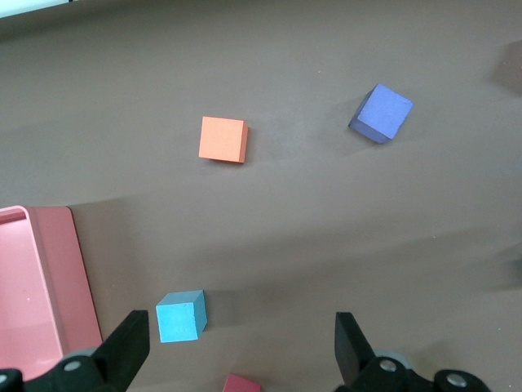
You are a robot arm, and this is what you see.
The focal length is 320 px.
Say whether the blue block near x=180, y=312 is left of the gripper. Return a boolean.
true

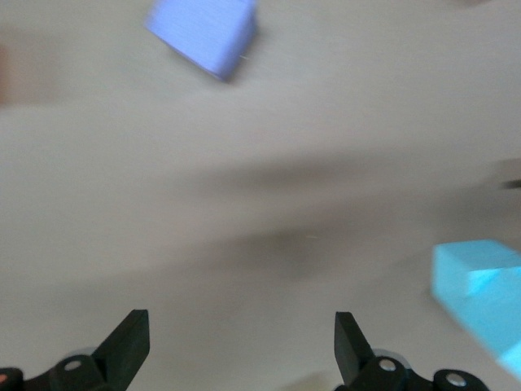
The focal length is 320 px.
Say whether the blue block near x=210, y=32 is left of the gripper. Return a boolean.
true

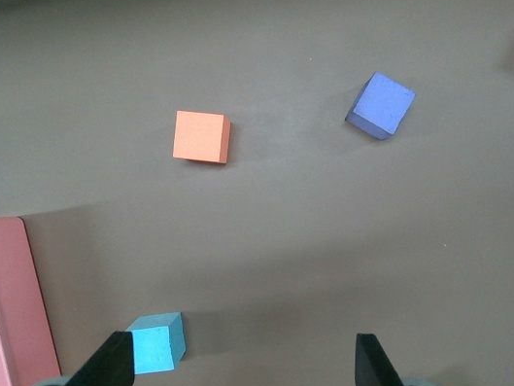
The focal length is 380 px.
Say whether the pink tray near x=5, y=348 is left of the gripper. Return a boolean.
true

